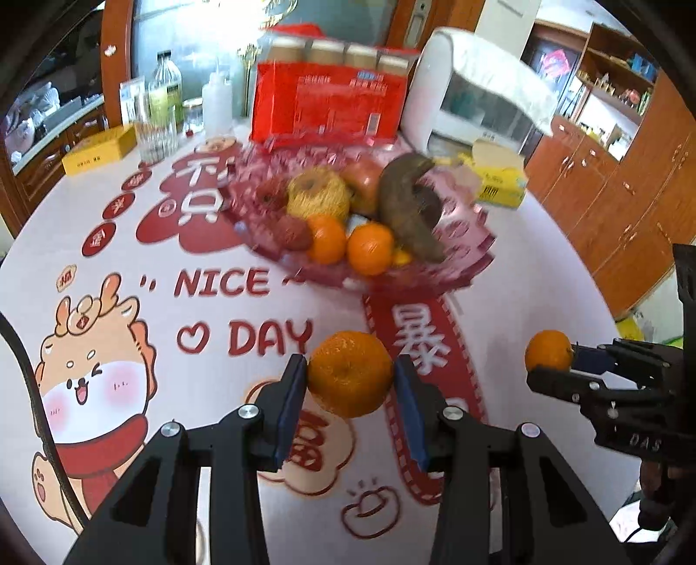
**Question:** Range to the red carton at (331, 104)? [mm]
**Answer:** 371 mm from the camera.

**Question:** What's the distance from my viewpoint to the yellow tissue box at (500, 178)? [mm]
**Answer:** 393 mm.

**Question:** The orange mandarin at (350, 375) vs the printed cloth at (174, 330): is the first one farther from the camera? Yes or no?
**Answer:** no

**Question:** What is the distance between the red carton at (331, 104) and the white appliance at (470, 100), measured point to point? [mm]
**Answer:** It comes to 258 mm.

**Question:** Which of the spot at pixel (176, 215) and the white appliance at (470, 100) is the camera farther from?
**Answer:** the white appliance at (470, 100)

